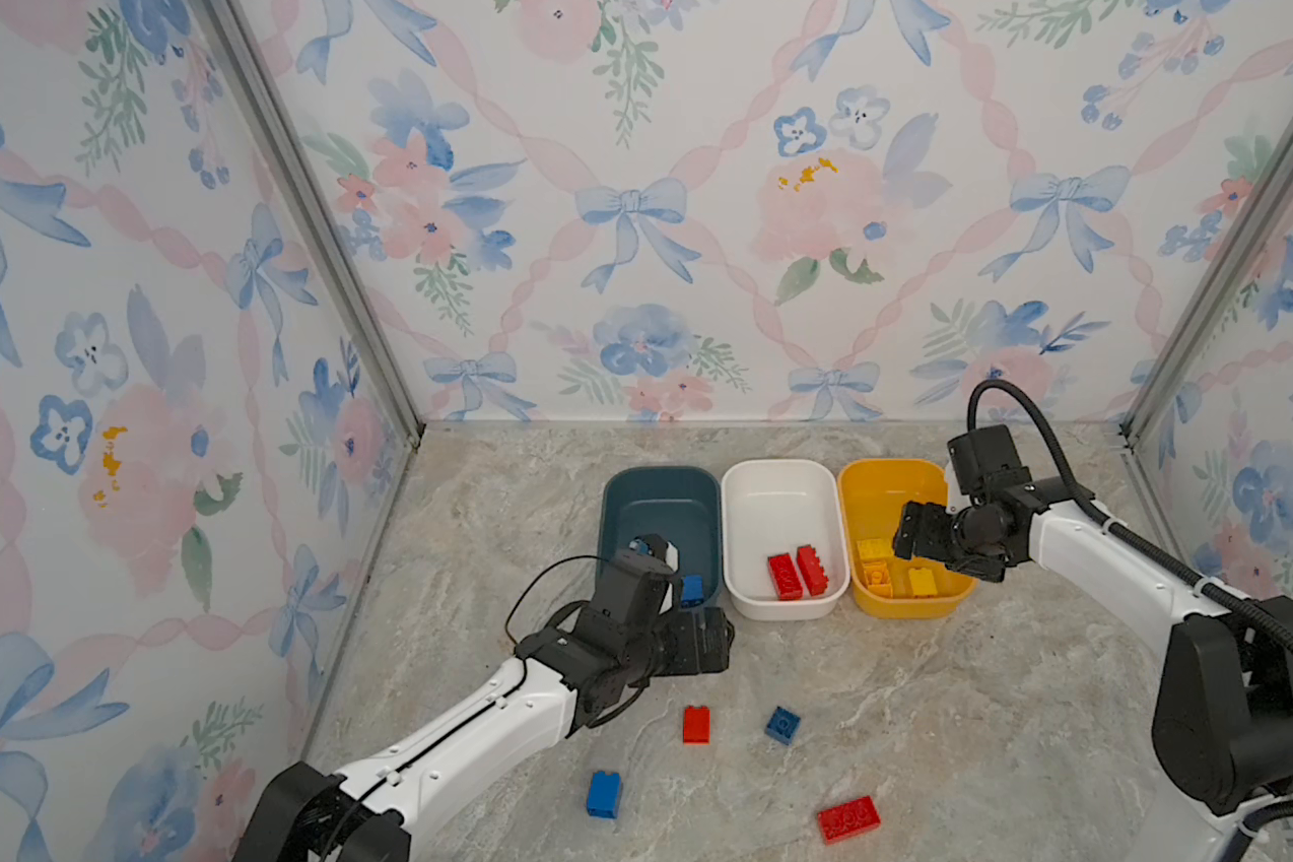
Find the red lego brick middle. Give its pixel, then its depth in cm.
(817, 579), 102.4 cm
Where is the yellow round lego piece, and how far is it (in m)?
(875, 573), 1.006 m
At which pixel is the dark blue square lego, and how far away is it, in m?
(783, 723), 0.899 m
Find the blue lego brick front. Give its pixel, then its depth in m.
(604, 788), 0.853 m
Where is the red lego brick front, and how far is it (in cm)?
(841, 822), 83.2 cm
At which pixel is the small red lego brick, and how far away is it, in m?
(697, 720), 0.915 m
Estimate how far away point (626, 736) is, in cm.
91.0
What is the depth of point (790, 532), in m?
1.10
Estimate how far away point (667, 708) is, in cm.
93.0
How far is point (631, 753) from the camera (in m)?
0.90
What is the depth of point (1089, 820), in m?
0.85
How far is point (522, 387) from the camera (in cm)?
121.5
